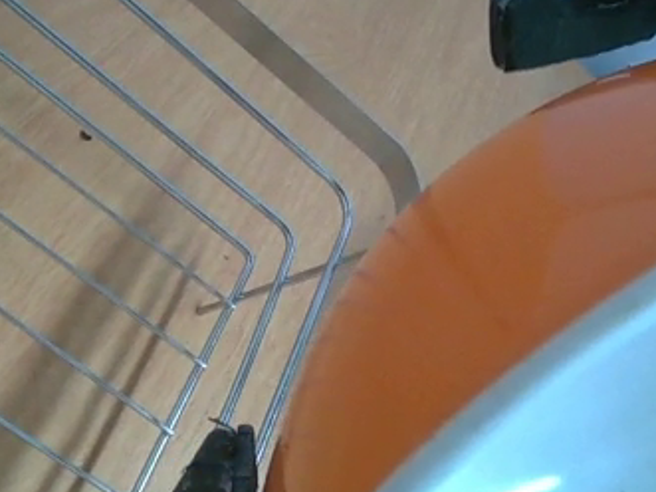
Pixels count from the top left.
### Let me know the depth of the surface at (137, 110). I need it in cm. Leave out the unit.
35.3

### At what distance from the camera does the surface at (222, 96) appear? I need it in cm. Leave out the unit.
40.2

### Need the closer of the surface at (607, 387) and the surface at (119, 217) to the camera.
surface at (607, 387)

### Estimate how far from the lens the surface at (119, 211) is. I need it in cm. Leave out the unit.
33.4

